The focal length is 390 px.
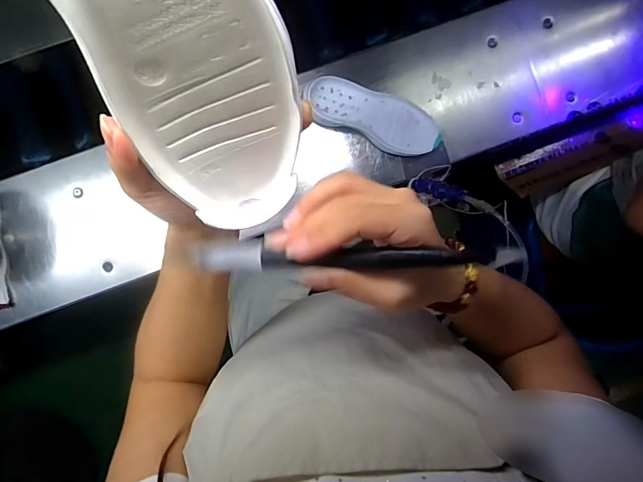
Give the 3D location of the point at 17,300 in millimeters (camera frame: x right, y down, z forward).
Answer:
(-473, 92, 603)

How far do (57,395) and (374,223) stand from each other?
4.380ft

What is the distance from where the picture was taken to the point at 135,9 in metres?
0.160

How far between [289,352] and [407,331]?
0.305ft

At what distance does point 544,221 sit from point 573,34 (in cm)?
36.9

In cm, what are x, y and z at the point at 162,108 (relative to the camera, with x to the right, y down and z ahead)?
(-8.1, -6.8, 19.7)

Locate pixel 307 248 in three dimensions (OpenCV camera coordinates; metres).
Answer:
(-0.007, 0.004, 0.202)

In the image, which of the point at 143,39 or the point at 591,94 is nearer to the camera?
the point at 143,39

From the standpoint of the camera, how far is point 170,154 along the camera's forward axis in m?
0.215

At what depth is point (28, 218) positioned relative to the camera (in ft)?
1.962

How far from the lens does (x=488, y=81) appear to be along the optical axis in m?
0.658

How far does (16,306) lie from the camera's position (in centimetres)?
60.3

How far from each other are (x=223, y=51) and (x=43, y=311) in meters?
0.613

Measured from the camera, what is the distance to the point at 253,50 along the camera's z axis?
0.188 metres

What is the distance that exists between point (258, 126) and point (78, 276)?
1.775 ft

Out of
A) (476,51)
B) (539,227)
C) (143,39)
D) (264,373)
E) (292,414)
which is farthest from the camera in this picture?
(539,227)

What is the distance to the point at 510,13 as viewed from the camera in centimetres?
65.5

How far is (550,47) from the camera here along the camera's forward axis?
0.665 m

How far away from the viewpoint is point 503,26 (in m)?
0.660

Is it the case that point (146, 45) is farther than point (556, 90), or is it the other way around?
point (556, 90)

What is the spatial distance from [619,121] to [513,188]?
24.2 cm

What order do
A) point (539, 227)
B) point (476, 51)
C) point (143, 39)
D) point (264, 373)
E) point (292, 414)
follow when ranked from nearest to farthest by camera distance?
point (143, 39), point (292, 414), point (264, 373), point (476, 51), point (539, 227)

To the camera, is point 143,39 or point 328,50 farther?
point 328,50
